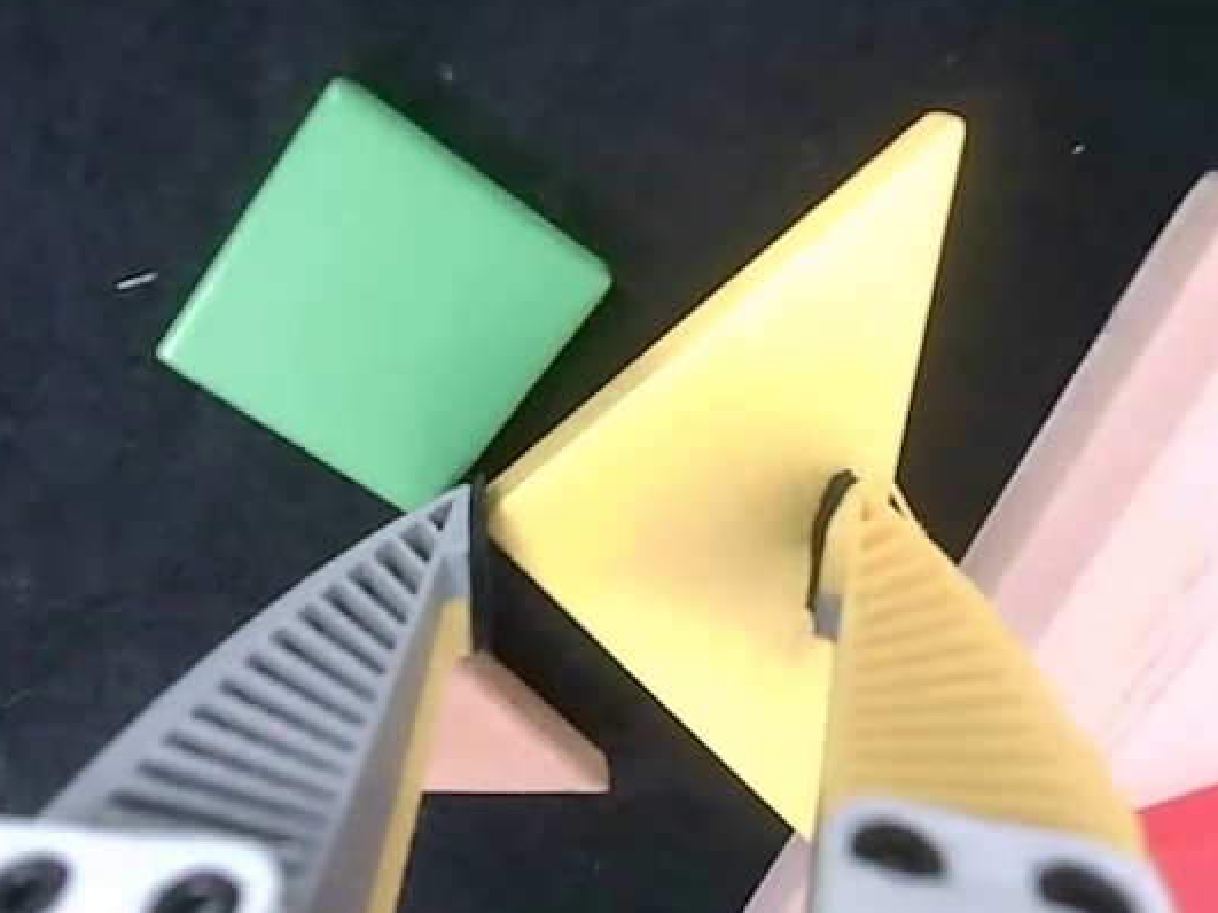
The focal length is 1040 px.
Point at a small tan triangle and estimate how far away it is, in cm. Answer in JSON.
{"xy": [512, 739], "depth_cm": 13.1}
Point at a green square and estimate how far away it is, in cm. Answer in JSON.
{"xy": [388, 292], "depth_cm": 11.0}
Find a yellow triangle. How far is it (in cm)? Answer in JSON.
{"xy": [746, 487], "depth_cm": 11.8}
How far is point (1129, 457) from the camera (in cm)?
11.9
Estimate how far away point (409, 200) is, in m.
0.11
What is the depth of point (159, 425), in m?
0.12
